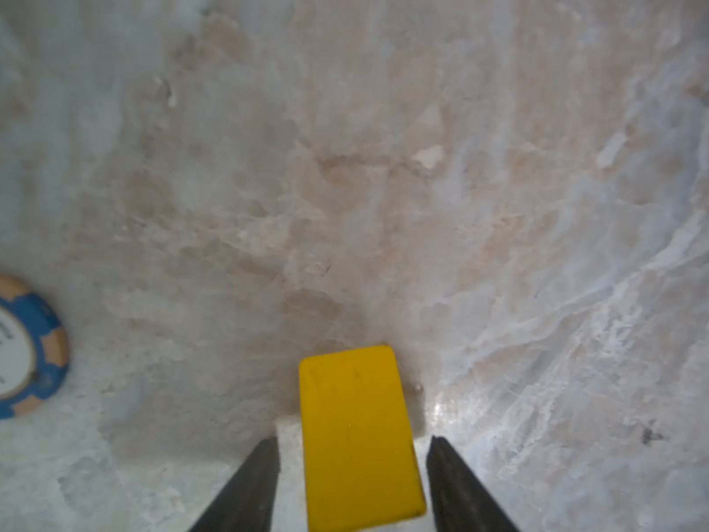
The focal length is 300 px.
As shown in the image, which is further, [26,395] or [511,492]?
[511,492]

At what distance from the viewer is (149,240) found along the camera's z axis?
7.9 cm

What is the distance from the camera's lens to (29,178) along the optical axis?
73mm

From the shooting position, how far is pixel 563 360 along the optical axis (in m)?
0.100

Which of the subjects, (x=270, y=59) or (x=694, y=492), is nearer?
(x=270, y=59)

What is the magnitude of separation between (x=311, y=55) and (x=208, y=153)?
3.4cm

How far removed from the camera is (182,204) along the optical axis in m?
0.078

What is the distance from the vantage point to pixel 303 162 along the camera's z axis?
0.080m

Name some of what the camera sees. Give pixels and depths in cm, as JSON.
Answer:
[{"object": "yellow block", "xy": [356, 400], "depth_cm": 8.2}]

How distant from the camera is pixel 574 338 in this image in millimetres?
99

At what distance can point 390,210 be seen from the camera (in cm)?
8.5

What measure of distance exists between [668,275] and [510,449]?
0.249 feet

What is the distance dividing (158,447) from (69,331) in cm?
4.1

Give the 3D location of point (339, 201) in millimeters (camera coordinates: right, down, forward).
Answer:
(-4, -16, 82)

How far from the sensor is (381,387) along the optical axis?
0.277 ft

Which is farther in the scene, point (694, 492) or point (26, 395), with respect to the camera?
point (694, 492)

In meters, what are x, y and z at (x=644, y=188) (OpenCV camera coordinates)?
(0.087, -0.021, 0.092)

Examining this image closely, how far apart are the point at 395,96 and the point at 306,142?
0.083ft
